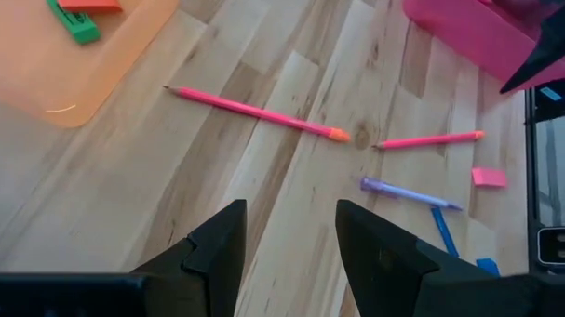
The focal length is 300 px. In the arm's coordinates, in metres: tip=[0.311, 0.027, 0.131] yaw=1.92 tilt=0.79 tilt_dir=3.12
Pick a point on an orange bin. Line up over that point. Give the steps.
Orange bin: pixel (48, 75)
Going straight down, the gripper lands at: (220, 250)
Gap right in the picture ≈ -0.146 m
Gap up in the picture ≈ 0.129 m
Picture right, in the arm's axes = (cos(yaw), sin(yaw)) = (cos(1.92), sin(1.92)) = (-0.342, 0.940)
Picture up, in the arm's axes = (-sin(yaw), cos(yaw)) = (-0.940, -0.342)
Move = gap right × picture right + gap up × picture up = -0.146 × (-0.342, 0.940) + 0.129 × (-0.940, -0.342) = (-0.071, -0.181) m
Goal = tip + move = (0.311, 0.027) + (-0.071, -0.181) = (0.240, -0.154) m
Distance to move = √((-0.071)² + (-0.181)²) = 0.194 m
Lined up before moving (within 0.02 m)? 0.194 ≥ 0.02, so no
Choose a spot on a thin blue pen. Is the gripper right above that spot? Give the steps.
Thin blue pen: pixel (444, 230)
Going straight down, the gripper lands at: (220, 250)
Gap right in the picture ≈ 0.238 m
Gap up in the picture ≈ 0.026 m
Picture right, in the arm's axes = (cos(yaw), sin(yaw)) = (cos(1.92), sin(1.92)) = (-0.342, 0.940)
Picture up, in the arm's axes = (-sin(yaw), cos(yaw)) = (-0.940, -0.342)
Move = gap right × picture right + gap up × picture up = 0.238 × (-0.342, 0.940) + 0.026 × (-0.940, -0.342) = (-0.106, 0.215) m
Goal = tip + move = (0.311, 0.027) + (-0.106, 0.215) = (0.205, 0.242) m
Distance to move = √((-0.106)² + 0.215²) = 0.240 m
Lined up (within 0.02 m)? 0.240 ≥ 0.02, so no
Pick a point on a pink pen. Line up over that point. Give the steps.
Pink pen: pixel (334, 133)
Going straight down, the gripper lands at: (220, 250)
Gap right in the picture ≈ 0.107 m
Gap up in the picture ≈ 0.116 m
Picture right, in the arm's axes = (cos(yaw), sin(yaw)) = (cos(1.92), sin(1.92)) = (-0.342, 0.940)
Picture up, in the arm's axes = (-sin(yaw), cos(yaw)) = (-0.940, -0.342)
Move = gap right × picture right + gap up × picture up = 0.107 × (-0.342, 0.940) + 0.116 × (-0.940, -0.342) = (-0.146, 0.061) m
Goal = tip + move = (0.311, 0.027) + (-0.146, 0.061) = (0.165, 0.088) m
Distance to move = √((-0.146)² + 0.061²) = 0.158 m
Lined up before moving (within 0.02 m)? 0.158 ≥ 0.02, so no
